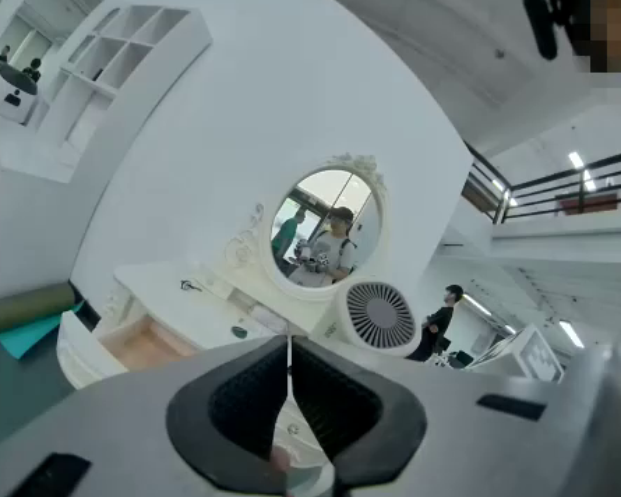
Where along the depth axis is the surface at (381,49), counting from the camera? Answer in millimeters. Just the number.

926

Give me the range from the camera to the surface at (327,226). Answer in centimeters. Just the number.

97.6

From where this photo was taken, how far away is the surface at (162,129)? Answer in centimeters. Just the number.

88.0

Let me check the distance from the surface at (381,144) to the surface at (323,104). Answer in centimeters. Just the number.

35.0

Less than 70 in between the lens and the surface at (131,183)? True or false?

true

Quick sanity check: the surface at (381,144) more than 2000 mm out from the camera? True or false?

false

